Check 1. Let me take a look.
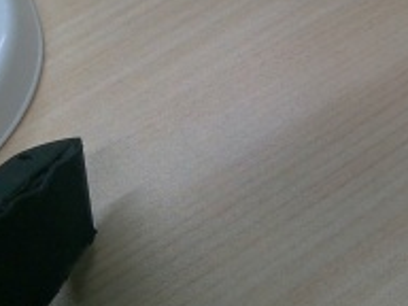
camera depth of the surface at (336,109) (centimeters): 10.9
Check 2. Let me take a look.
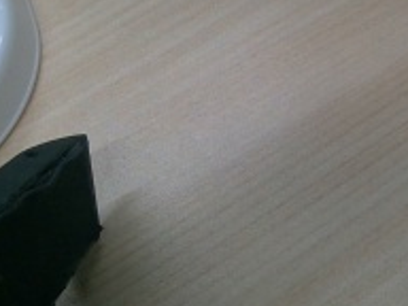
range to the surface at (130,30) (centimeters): 12.7
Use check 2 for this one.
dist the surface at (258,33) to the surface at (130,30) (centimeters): 3.4
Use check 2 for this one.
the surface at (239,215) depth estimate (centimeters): 10.3
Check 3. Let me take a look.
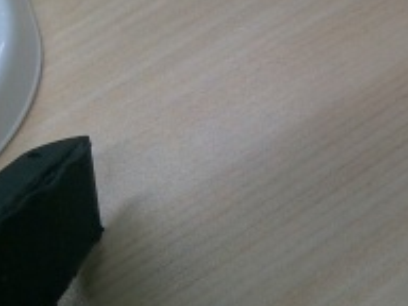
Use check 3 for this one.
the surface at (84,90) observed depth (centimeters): 12.3
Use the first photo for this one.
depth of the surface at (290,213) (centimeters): 10.1
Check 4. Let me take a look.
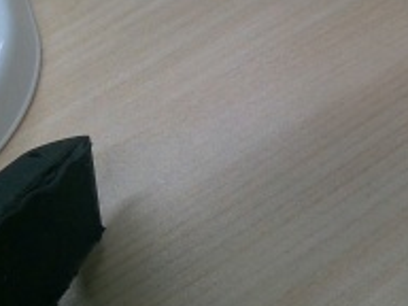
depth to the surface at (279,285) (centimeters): 9.6
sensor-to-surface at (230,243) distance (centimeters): 10.1
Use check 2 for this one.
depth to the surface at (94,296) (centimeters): 10.0
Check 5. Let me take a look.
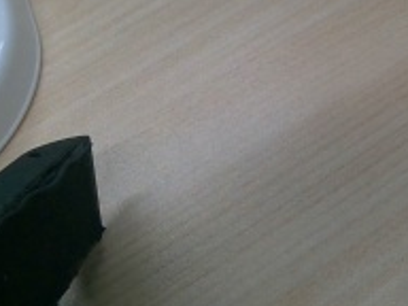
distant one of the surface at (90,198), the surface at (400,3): surface at (400,3)
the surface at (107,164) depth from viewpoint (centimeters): 11.3
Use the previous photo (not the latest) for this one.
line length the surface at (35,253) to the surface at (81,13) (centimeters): 8.1
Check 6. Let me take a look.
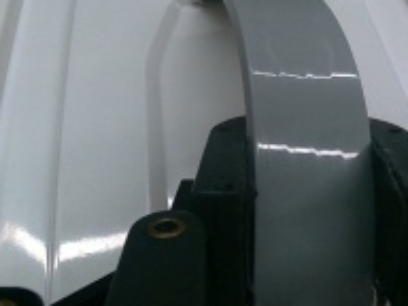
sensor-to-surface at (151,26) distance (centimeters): 22.0
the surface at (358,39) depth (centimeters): 21.9
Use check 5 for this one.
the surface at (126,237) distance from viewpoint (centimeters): 10.5
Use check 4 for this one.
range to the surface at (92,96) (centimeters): 12.1
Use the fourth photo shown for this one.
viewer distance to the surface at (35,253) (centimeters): 7.3
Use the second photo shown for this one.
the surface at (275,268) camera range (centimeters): 9.7
